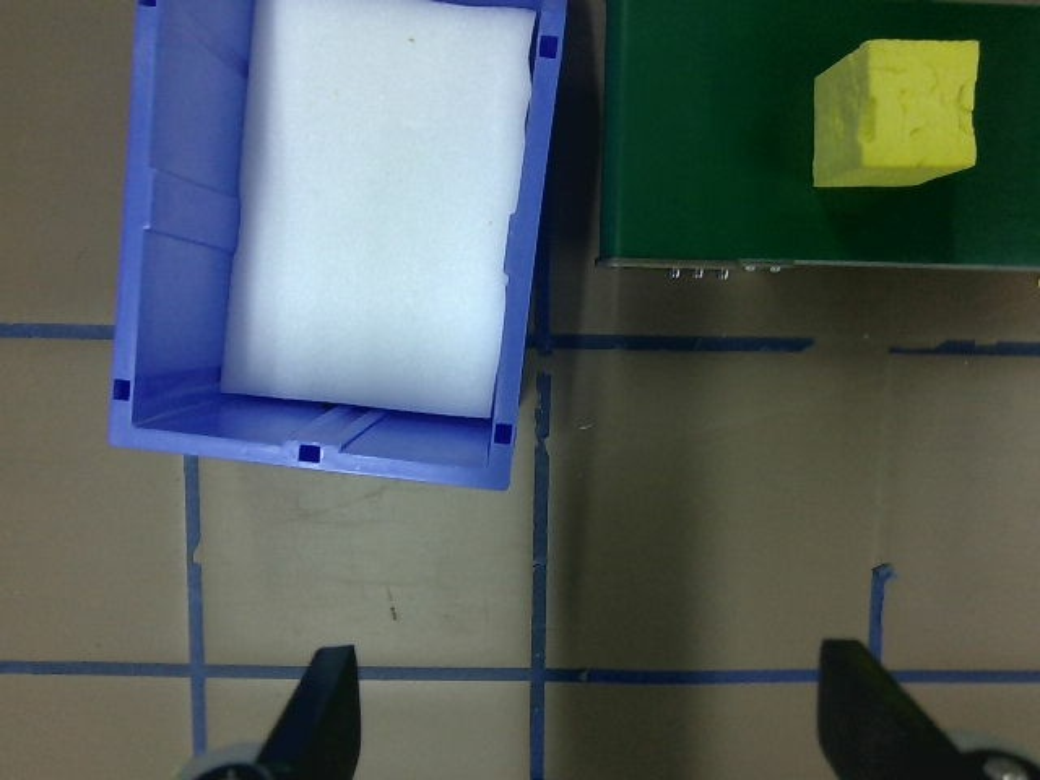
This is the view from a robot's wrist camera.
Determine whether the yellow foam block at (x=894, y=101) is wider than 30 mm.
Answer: Yes
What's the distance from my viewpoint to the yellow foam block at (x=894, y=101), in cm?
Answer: About 35.6 cm
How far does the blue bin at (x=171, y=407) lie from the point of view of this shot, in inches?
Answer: About 16.2 in
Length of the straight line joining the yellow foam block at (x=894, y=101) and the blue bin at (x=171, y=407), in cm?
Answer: About 40.1 cm
